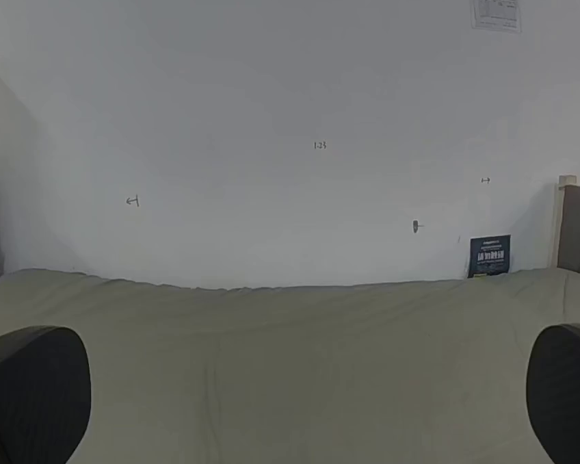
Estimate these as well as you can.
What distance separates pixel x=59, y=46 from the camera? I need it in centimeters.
115 cm

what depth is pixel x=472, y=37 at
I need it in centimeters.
116 cm

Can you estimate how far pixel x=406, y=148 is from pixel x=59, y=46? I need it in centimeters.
131 cm

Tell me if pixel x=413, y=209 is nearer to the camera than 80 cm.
no

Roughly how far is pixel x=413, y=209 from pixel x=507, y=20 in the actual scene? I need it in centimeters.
81 cm

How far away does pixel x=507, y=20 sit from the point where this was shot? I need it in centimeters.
114 cm

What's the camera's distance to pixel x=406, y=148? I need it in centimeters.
126 cm

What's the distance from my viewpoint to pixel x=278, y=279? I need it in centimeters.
136 cm

